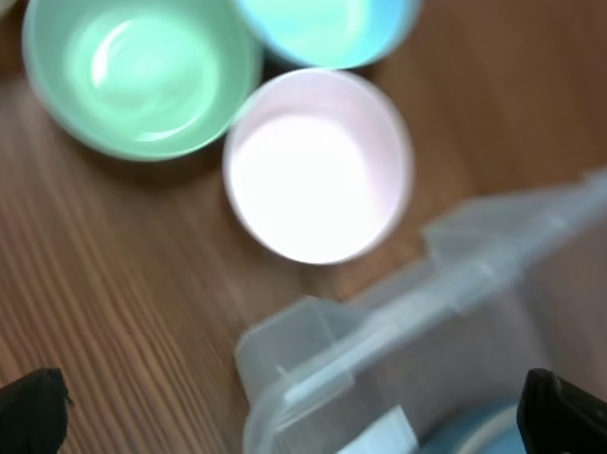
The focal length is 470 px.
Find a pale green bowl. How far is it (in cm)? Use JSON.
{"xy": [141, 48], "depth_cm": 30.1}
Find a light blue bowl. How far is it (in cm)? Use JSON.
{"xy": [329, 10], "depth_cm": 33.9}
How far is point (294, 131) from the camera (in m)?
0.322
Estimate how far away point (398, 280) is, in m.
0.369
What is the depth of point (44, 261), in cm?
28.6
